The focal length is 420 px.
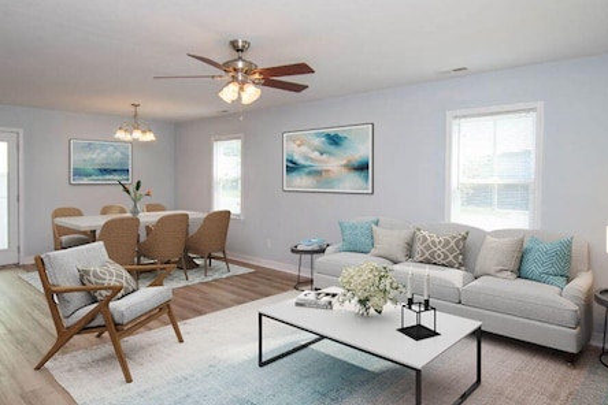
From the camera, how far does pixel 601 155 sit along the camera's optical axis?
3.64 m

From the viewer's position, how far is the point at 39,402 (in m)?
2.54

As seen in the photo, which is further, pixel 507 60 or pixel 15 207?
pixel 15 207

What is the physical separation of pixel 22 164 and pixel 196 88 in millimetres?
3479

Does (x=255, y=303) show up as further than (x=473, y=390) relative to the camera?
Yes

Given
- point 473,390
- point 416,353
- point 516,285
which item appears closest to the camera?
point 416,353

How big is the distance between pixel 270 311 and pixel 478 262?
2.10 meters

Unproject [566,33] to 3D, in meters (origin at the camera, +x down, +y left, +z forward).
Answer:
(-1.26, -1.95, 3.11)

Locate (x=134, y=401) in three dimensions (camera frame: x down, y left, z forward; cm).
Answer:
(123, 104, 257)

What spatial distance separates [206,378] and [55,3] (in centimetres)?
262

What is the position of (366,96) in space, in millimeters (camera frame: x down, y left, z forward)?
(-1345, -783, 5250)

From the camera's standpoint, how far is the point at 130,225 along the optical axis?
4931 millimetres

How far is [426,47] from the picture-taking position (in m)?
3.44

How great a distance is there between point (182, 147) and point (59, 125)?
213cm

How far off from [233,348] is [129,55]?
8.80ft

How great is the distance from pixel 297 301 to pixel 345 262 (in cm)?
144

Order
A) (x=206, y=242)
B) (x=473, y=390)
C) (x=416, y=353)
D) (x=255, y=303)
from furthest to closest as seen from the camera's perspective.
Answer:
(x=206, y=242), (x=255, y=303), (x=473, y=390), (x=416, y=353)

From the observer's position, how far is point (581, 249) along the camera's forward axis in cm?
370

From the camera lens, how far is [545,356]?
3.33 metres

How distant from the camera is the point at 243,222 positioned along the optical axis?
6958 millimetres

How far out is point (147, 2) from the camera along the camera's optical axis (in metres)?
2.52

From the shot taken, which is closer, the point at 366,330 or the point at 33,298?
the point at 366,330

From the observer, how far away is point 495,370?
3074 millimetres
